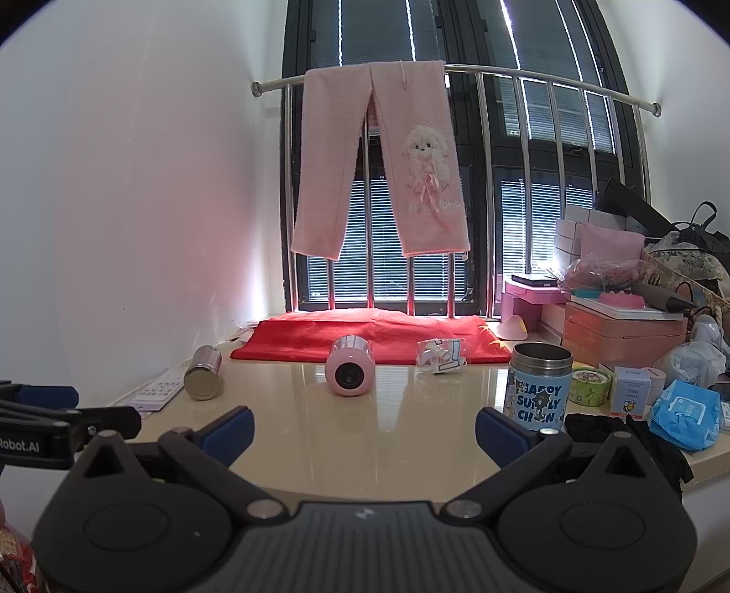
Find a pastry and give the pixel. I can't find the pastry in this picture.
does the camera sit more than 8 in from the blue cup yes
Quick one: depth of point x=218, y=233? 34.4 in
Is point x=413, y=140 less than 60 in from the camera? yes
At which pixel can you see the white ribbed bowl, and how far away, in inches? There isn't a white ribbed bowl in this view.
